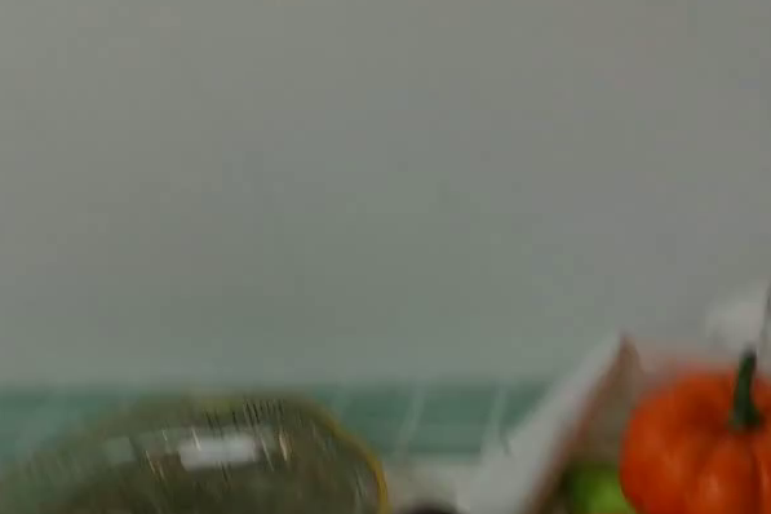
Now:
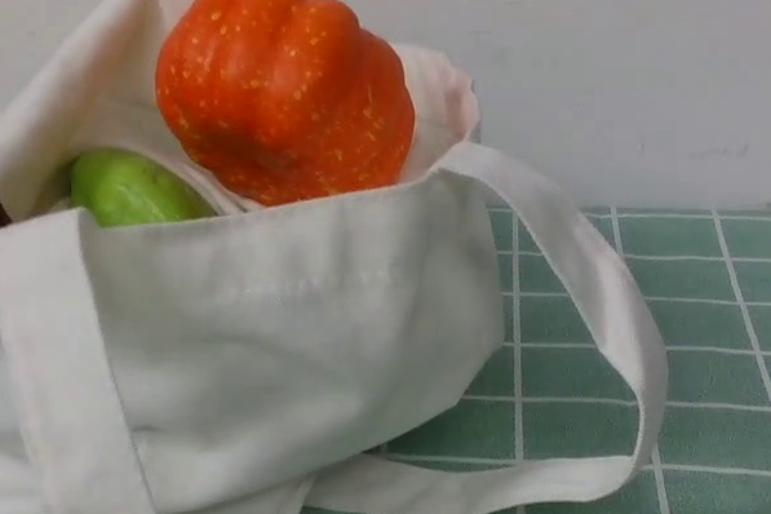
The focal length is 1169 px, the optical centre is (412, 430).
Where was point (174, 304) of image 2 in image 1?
out of view
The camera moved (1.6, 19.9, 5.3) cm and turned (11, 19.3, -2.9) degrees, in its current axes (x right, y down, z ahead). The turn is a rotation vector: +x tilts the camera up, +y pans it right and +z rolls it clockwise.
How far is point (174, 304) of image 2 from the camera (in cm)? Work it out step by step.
In image 1: out of view, so can't triangulate
Depth by eye ≈ 29.6 cm
